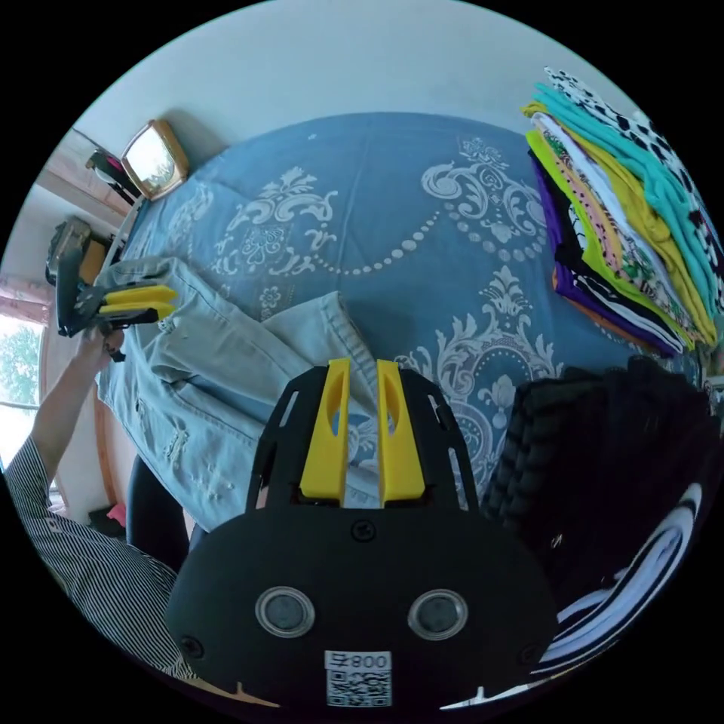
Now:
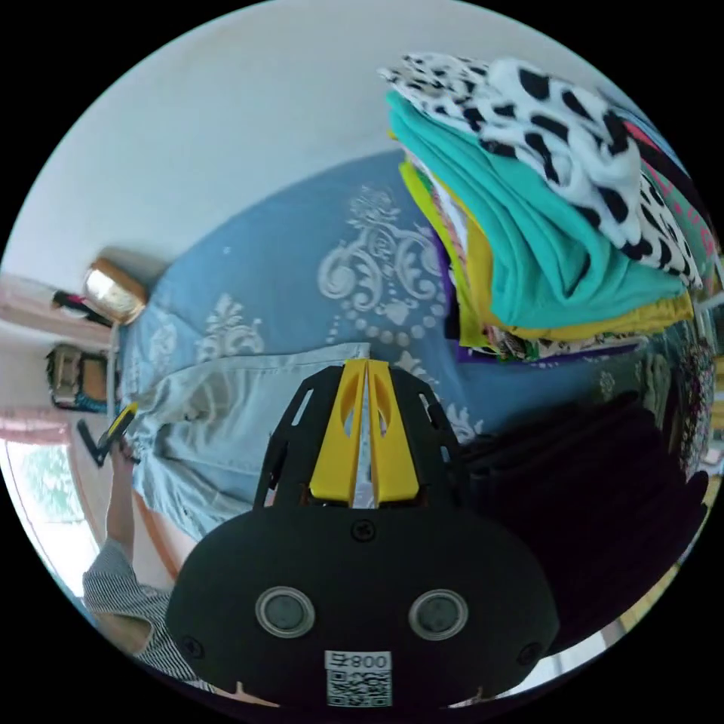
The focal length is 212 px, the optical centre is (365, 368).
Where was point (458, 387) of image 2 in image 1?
[549, 320]
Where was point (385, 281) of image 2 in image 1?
[492, 205]
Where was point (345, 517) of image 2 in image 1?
on the gripper
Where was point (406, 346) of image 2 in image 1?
[506, 262]
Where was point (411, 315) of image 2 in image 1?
[514, 240]
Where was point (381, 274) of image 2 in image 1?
[489, 199]
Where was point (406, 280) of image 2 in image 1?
[512, 213]
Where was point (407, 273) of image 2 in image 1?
[512, 209]
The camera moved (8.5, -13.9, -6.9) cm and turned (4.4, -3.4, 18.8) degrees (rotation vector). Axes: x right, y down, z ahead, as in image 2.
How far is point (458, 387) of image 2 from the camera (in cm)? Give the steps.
In image 1: (549, 320)
Lens distortion: too large to triangulate
Depth by eye ~ 26.1 cm
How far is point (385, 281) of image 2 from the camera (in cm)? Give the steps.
In image 1: (492, 205)
Lens distortion: too large to triangulate
Depth by eye ~ 30.2 cm
